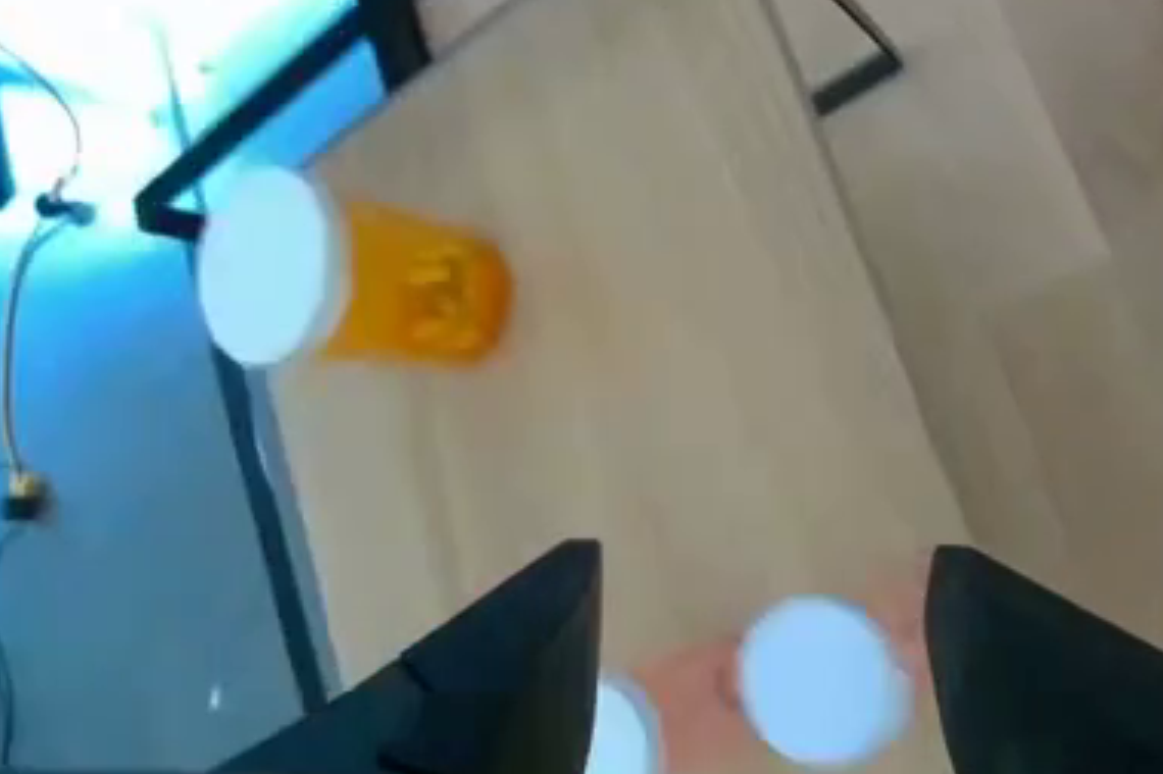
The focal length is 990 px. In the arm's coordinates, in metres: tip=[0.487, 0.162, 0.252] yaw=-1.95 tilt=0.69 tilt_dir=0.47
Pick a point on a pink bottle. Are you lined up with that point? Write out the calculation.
Pink bottle: pixel (815, 683)
Going straight down, the gripper lands at: (1125, 531)
Offset right in the picture ≈ -0.017 m
Offset up in the picture ≈ -0.019 m
Picture right, in the arm's axes = (cos(yaw), sin(yaw)) = (cos(-1.95), sin(-1.95)) = (-0.370, -0.929)
Picture up, in the arm's axes = (-sin(yaw), cos(yaw)) = (0.929, -0.370)
Move = offset right * picture right + offset up * picture up = -0.017 * (-0.370, -0.929) + (-0.019) * (0.929, -0.370) = (-0.011, 0.023) m
Goal = tip + move = (0.487, 0.162) + (-0.011, 0.023) = (0.476, 0.185) m
Distance to move = sqrt((-0.011)^2 + 0.023^2) = 0.025 m
Lined up (within 0.02 m)? 0.025 >= 0.02, so no
